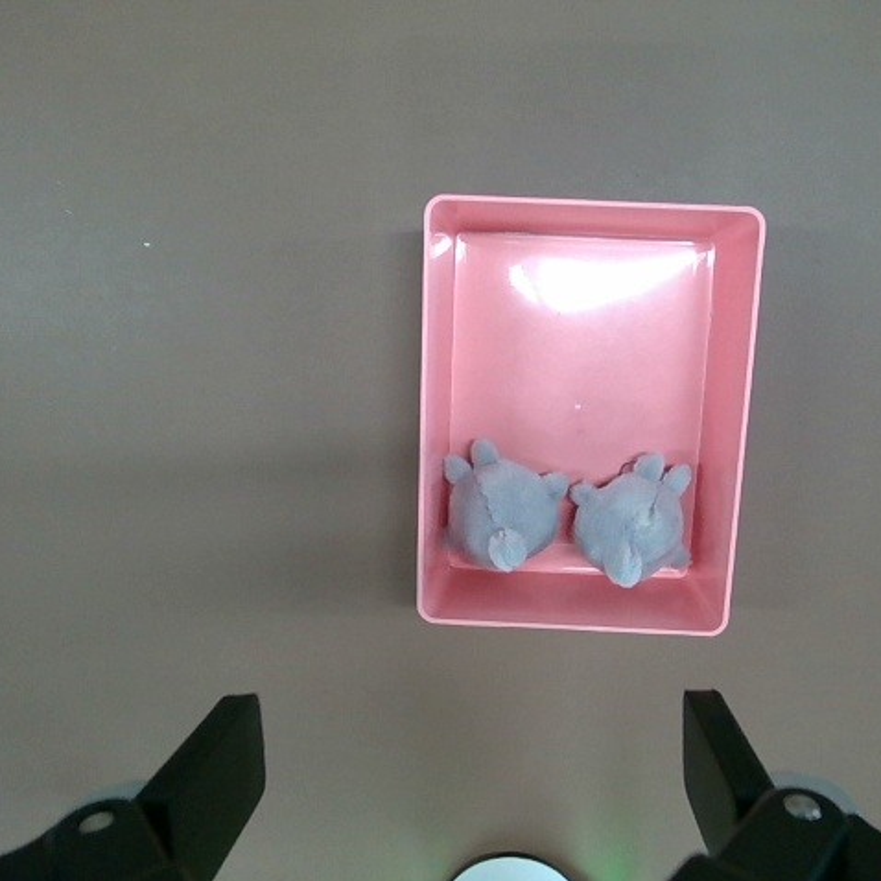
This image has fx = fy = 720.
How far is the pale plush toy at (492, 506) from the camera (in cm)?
60.9
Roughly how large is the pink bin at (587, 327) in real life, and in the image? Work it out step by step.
Physical span ≈ 32.4 cm
Edge pixels: (578, 628), (595, 201)
Span in pixels = √((595 − 578)² + (628 − 201)²) = 427 px
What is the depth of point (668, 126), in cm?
58.4
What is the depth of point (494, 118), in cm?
58.6
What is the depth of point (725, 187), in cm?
59.1
